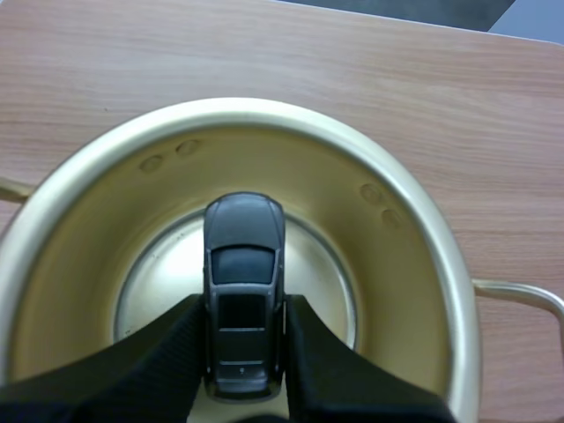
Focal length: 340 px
Estimate the distance from the camera to the wooden table near (422, 96).
237 mm
Taking the dark grey toy car near (244, 282) as the closer one, how much farther is the gold pot near (432, 291)?
25 mm
What is the depth value of the surface at (453, 203)?
218 mm
Would you say the surface at (546, 28) or the surface at (314, 25) is farther from the camera?
the surface at (546, 28)
What depth would a depth sensor at the camera report for the surface at (201, 148)?
135 mm
How far does the camera sit from the surface at (548, 298)?
212 mm
